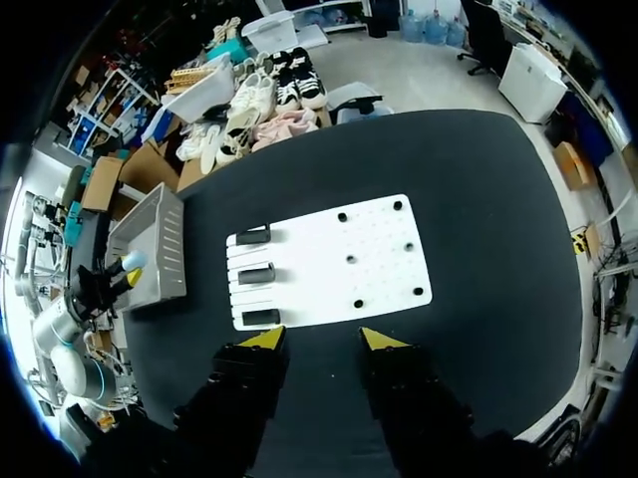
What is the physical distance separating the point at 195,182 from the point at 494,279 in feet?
2.015

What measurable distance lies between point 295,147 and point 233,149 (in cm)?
44.2

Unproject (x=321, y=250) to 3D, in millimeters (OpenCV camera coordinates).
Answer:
(-3, 1, 295)

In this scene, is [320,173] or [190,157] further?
[190,157]

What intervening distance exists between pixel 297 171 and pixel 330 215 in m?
0.107

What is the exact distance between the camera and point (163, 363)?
0.336m

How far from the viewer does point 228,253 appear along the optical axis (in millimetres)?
332

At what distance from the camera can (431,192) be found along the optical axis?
28.2cm

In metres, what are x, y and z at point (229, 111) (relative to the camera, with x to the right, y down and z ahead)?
(-0.397, -0.590, 0.683)

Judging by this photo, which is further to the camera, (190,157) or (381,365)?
(190,157)

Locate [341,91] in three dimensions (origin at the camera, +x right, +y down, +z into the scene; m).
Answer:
(0.139, -1.234, 1.285)

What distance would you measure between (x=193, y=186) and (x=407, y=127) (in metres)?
0.468

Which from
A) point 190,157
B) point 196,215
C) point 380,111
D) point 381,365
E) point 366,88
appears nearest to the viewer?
point 381,365

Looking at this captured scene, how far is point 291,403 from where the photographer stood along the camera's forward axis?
0.267 m

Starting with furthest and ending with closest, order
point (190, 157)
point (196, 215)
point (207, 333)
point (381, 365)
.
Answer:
1. point (190, 157)
2. point (196, 215)
3. point (207, 333)
4. point (381, 365)

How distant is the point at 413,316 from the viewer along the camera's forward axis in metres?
0.257

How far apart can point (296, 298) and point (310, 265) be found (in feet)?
0.167

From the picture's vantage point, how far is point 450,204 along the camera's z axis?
0.272m

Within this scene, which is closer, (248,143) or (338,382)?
(338,382)

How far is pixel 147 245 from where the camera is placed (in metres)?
0.416

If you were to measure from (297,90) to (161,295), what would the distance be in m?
0.809

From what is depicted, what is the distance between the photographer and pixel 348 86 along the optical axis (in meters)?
1.286

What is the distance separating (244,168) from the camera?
0.374 meters
